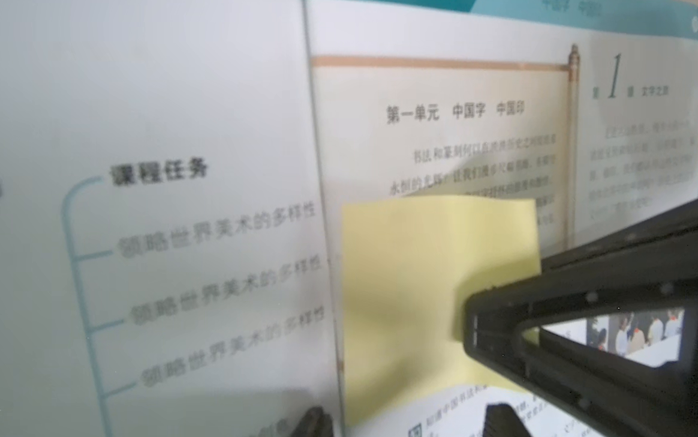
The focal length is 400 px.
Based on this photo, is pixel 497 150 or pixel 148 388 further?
pixel 497 150

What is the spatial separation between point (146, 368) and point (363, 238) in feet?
0.16

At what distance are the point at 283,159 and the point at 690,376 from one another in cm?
10.7

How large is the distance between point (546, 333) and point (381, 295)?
0.05 m

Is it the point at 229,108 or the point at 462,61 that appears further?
the point at 462,61

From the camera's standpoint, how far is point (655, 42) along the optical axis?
0.455 ft

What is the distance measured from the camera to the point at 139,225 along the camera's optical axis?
7.8cm

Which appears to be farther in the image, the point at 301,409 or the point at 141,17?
the point at 301,409

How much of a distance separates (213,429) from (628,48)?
16.8cm

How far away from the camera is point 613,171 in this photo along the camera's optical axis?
13.6cm

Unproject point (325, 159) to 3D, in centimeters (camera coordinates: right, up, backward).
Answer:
(-0.4, 1.2, -9.0)

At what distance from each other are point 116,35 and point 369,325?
0.243 feet

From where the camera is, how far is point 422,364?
0.359 feet

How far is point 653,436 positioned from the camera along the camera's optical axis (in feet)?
0.29

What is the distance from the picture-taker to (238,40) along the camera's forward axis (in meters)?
0.08

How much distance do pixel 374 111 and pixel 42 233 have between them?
6.3cm

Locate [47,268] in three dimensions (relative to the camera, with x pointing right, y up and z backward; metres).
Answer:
(-0.047, -0.007, -0.073)

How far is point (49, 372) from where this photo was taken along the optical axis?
7.6 centimetres

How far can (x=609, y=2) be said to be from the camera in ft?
0.41

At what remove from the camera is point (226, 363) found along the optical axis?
0.09 m

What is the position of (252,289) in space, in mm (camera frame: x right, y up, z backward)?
(-19, -13, -88)
